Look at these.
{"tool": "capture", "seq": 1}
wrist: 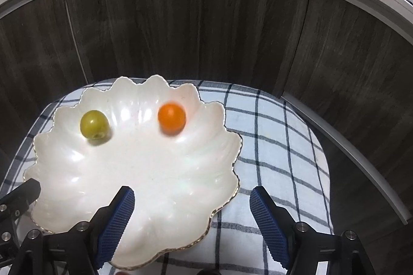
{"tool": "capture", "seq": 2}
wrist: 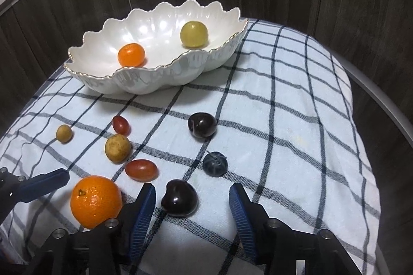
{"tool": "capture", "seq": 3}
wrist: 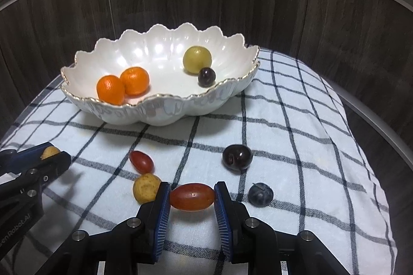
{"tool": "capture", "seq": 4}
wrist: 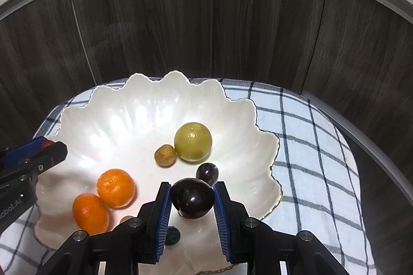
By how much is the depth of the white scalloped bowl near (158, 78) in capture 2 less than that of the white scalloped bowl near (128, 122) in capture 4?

9.1cm

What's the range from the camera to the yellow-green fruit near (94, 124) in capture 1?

roughly 24.5cm

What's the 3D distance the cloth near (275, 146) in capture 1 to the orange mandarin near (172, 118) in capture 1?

roughly 17.0cm

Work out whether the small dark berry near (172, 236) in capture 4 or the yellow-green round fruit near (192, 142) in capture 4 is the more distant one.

the yellow-green round fruit

